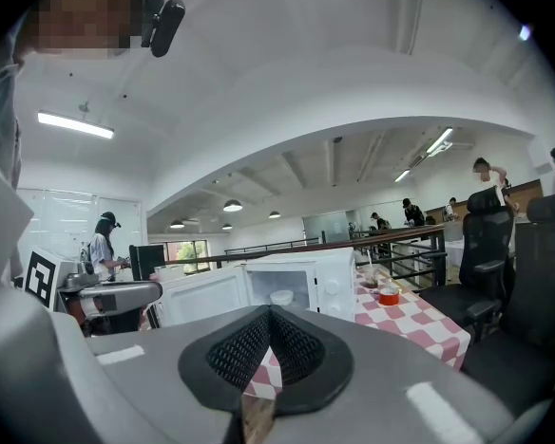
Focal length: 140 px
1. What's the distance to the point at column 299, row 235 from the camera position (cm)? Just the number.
586.8
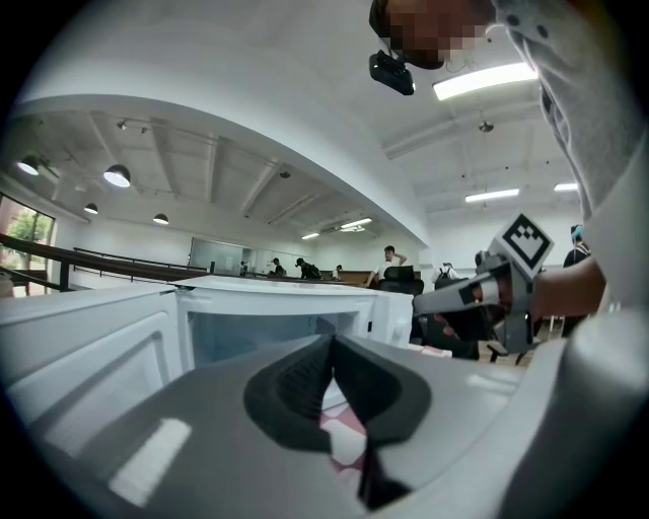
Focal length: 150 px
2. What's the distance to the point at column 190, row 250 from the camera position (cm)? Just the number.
481.7
